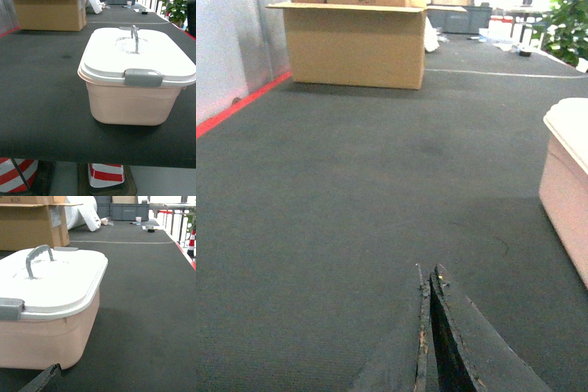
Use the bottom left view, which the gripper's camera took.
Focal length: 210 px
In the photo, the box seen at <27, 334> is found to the left of the gripper.
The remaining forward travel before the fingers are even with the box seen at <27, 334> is 0.201m.
